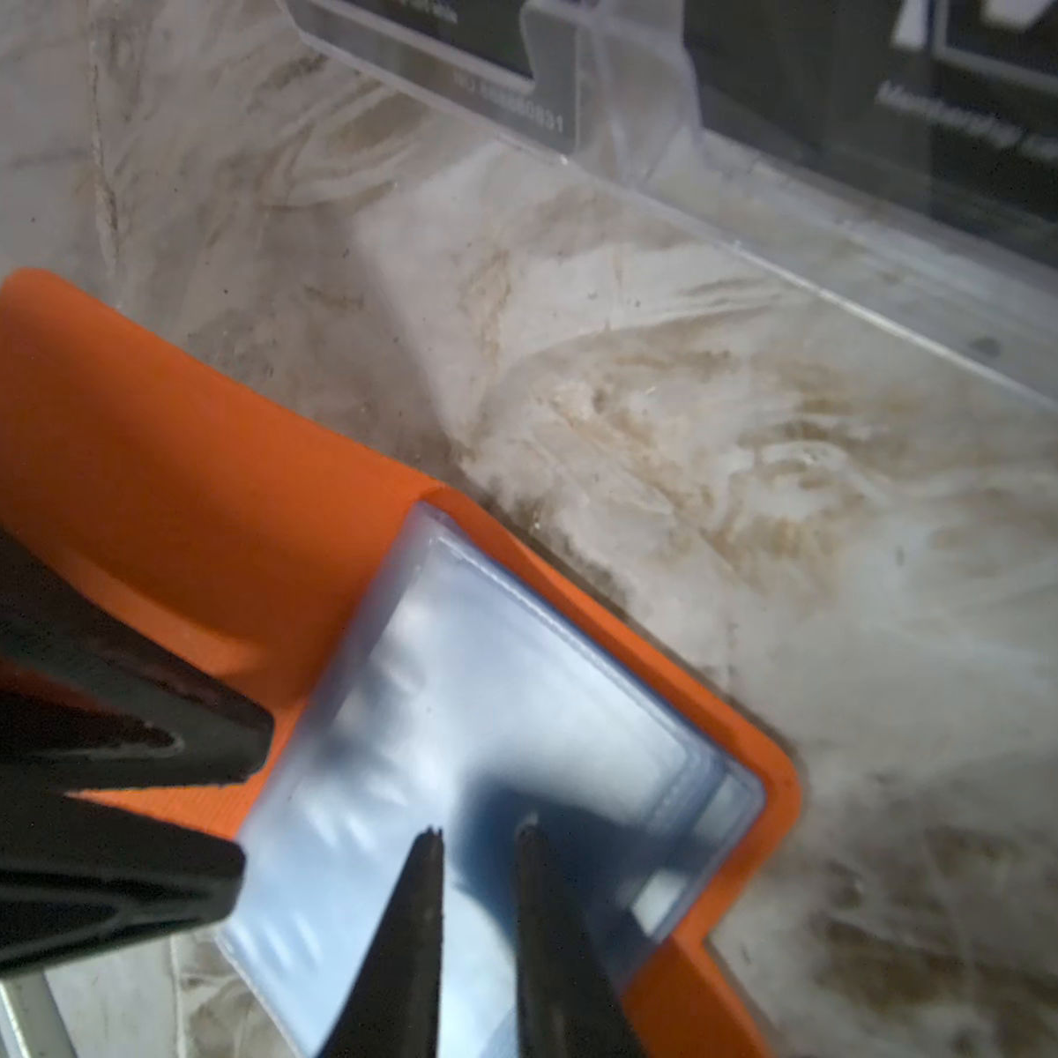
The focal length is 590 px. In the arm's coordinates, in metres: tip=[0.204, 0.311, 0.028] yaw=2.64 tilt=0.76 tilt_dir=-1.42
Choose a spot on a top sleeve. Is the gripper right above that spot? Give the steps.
Top sleeve: at (472, 697)
Spot straight below the gripper: (493, 849)
Error right in the picture ≈ -0.004 m
Error up in the picture ≈ 0.023 m
Picture right, in the arm's axes = (cos(yaw), sin(yaw)) = (cos(2.64), sin(2.64)) = (-0.877, 0.481)
Picture up, in the arm's axes = (-sin(yaw), cos(yaw)) = (-0.481, -0.877)
Move = error right × picture right + error up × picture up = -0.004 × (-0.877, 0.481) + 0.023 × (-0.481, -0.877) = (-0.008, -0.022) m
New position = tip + move = (0.204, 0.311) + (-0.008, -0.022) = (0.196, 0.289) m
Distance to move = √((-0.008)² + (-0.022)²) = 0.023 m
Lined up (within 0.02 m)? 0.023 ≥ 0.02, so no
